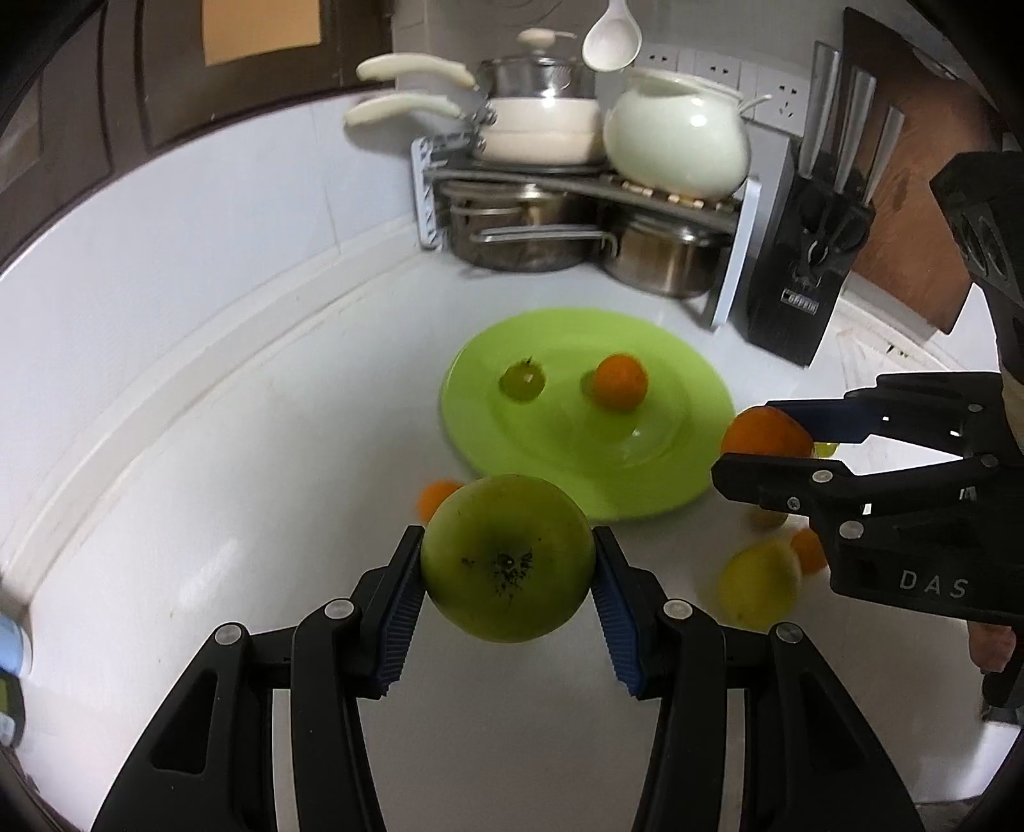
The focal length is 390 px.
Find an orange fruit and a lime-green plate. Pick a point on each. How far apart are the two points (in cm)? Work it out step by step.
Orange fruit: at (616, 385), depth ~ 26.4 cm
Lime-green plate: at (641, 463), depth ~ 25.2 cm
Offset in the image plane ~ 5.5 cm
Depth offset = 26.4 - 25.2 = 1.2 cm
Distance = sqrt(offset in the image plane**2 + depth offset**2) = sqrt(5.5**2 + 1.2**2) = 5.6 cm
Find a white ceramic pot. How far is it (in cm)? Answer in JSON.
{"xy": [673, 131], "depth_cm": 24.8}
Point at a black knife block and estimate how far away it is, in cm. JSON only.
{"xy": [798, 278], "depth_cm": 28.9}
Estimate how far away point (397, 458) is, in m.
0.27
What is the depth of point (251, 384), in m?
0.33
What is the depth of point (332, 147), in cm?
32.4
